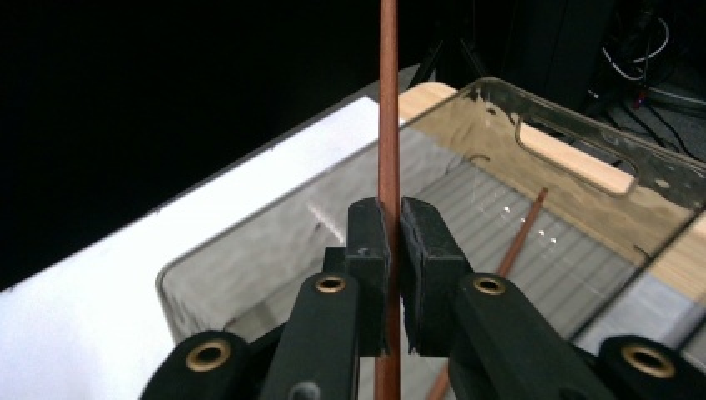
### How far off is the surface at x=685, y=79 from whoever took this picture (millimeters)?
1275 mm.

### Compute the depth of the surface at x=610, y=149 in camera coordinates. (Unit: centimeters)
21.9 cm.

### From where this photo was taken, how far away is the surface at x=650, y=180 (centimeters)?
21.0 cm.

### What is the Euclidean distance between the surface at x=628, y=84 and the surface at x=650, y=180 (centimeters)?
127.0 cm.

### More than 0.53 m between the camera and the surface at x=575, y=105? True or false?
True.

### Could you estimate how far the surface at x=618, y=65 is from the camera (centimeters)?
116.1 cm.

